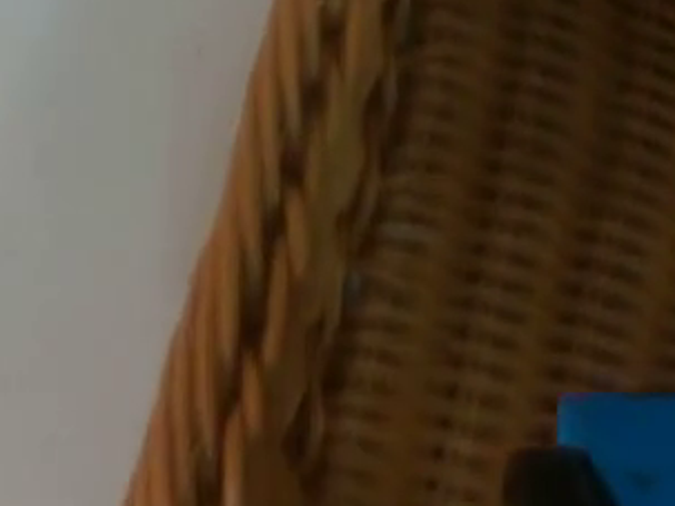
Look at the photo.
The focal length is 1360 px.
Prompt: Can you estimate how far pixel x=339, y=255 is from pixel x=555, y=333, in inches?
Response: 1.8 in

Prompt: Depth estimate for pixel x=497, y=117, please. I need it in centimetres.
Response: 26.8 cm

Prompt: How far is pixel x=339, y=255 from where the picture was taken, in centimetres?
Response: 24.8 cm

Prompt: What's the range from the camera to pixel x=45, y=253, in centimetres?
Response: 24.9 cm

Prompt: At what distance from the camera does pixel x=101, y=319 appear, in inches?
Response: 9.8 in

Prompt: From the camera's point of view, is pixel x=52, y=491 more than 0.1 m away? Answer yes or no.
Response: yes

